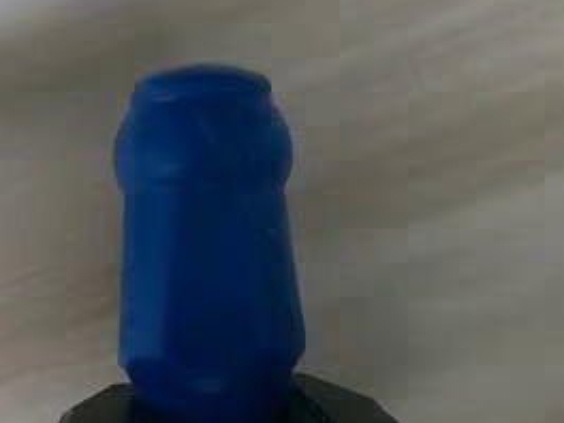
Operator: The spot at <152, 5> closer than the screwdriver @ <210, 355>? Reply YES or NO.
Robot: NO
Operator: Which object, the spot at <507, 43> or the spot at <35, 389>, has more distance to the camera?
Robot: The spot at <507, 43>
Operator: Depth of the spot at <528, 63> from the viewer, in mm?
Robot: 148 mm
Operator: From this vantage point, how far off is the spot at <45, 231>, in mm?
Robot: 128 mm
Operator: How much is the distance from the screwdriver @ <210, 355> to the spot at <528, 63>, in mm?
Robot: 89 mm
Operator: What distance is the spot at <511, 54> from the camera at, in mm?
Robot: 148 mm
Operator: What's the as-the-crow-flies distance from the spot at <475, 178> to the spot at <35, 389>, in mm?
Robot: 77 mm
